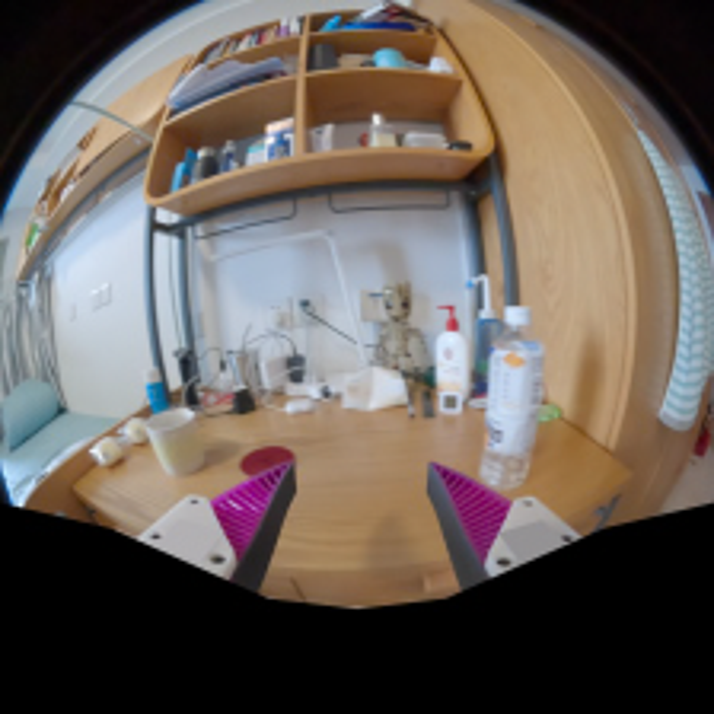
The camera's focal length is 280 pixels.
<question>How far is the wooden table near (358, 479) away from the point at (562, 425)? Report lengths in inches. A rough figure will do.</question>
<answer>18</answer>
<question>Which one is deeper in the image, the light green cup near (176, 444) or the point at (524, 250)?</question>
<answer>point at (524, 250)</answer>
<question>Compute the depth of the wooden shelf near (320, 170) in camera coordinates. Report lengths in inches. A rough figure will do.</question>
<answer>28</answer>
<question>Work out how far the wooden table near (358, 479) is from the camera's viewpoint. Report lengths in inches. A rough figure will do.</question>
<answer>17</answer>
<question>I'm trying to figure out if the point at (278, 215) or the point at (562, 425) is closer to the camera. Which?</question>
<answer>point at (562, 425)</answer>
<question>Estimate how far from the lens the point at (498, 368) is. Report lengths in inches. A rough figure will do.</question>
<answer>13</answer>
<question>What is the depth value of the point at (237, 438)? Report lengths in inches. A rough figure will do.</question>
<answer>24</answer>
